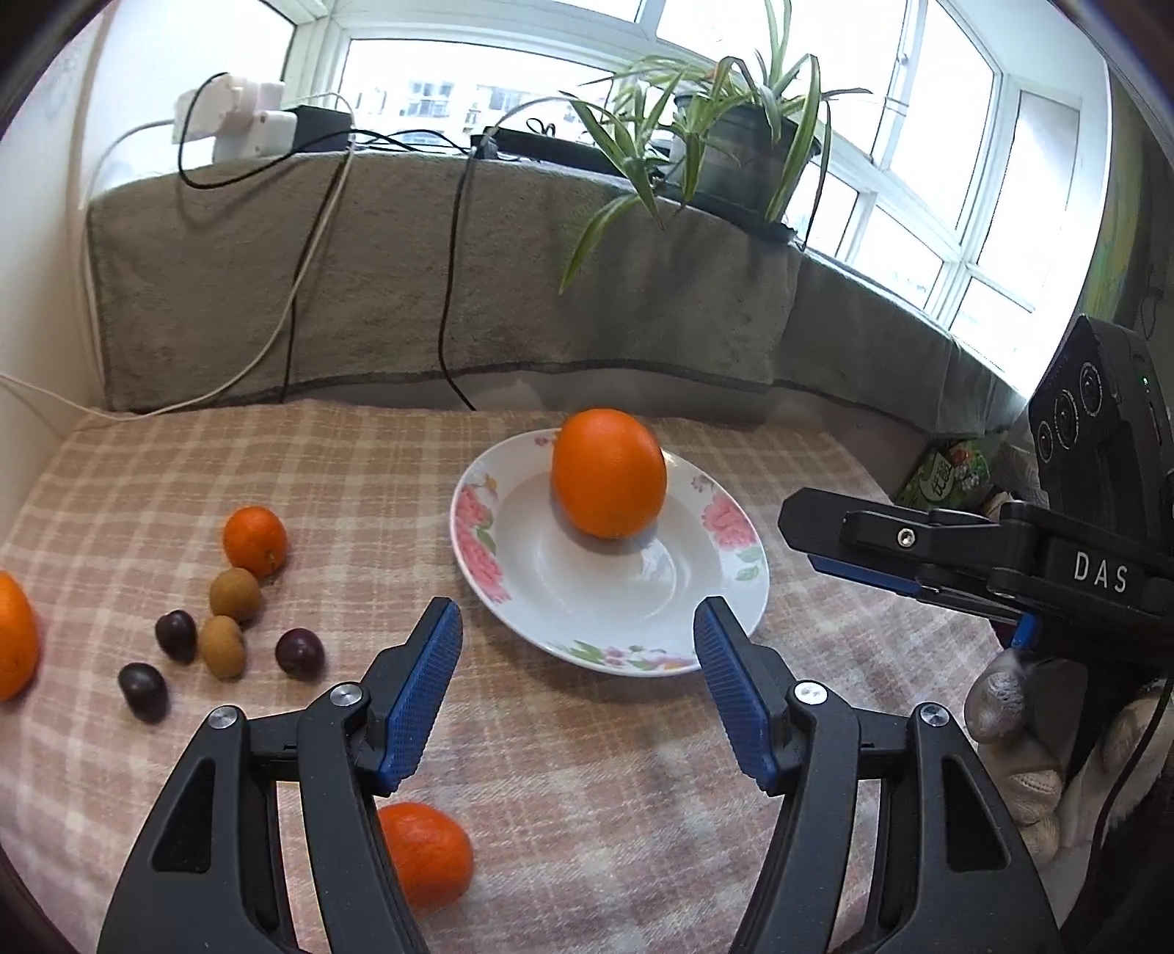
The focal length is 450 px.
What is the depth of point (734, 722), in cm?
8.1
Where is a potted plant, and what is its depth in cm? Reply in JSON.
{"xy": [743, 140], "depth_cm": 28.4}
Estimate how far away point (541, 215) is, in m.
0.29
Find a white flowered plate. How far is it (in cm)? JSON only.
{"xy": [601, 604], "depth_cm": 23.3}
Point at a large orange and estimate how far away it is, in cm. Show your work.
Pixel: (609, 475)
Opposite edges: (609, 409), (609, 538)
Apparent size = 538 - 409 = 129 px
True size ~ 7.2 cm
Distance = focal length * true size / apparent size = 450 * 7.2 / 129 = 25.1 cm
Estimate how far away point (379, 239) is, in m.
0.26
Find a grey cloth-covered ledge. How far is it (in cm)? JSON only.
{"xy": [368, 329], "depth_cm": 30.5}
